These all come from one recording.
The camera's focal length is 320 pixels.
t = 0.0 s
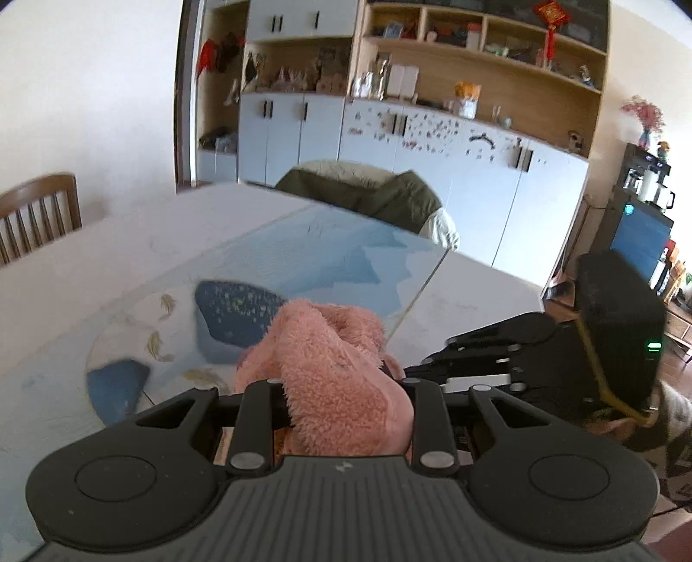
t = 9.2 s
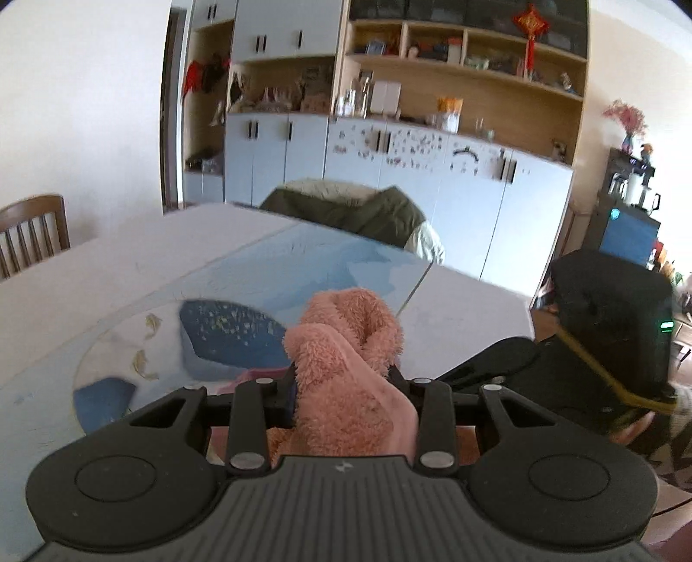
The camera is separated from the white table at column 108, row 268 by 1.4 ft.
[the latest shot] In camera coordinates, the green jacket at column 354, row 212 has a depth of 2.7 ft.
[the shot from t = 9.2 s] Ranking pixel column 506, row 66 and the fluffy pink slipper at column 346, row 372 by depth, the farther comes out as pixel column 506, row 66.
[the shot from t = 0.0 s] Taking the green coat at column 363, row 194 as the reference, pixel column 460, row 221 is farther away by 3.7 ft.
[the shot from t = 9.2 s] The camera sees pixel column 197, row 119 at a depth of 8.7 ft.
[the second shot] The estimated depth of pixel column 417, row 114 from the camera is 6.4 ft.
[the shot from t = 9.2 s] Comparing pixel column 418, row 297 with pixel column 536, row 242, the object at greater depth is pixel column 536, row 242.
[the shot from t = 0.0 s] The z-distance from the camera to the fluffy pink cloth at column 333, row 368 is 0.3 ft.
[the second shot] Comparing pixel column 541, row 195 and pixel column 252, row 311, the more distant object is pixel column 541, row 195.
